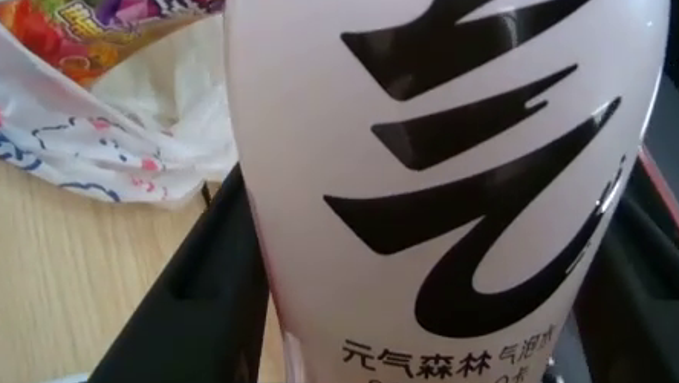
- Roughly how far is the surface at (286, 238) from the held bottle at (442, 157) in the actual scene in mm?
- Estimated: 29 mm.
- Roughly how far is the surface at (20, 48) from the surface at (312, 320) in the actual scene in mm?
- Estimated: 212 mm.
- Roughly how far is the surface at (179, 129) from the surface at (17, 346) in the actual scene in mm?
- Estimated: 168 mm.
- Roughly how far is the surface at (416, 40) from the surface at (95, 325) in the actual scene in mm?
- Estimated: 252 mm.
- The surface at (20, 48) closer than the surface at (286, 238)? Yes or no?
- No
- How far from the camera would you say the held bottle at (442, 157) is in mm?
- Roughly 63 mm.
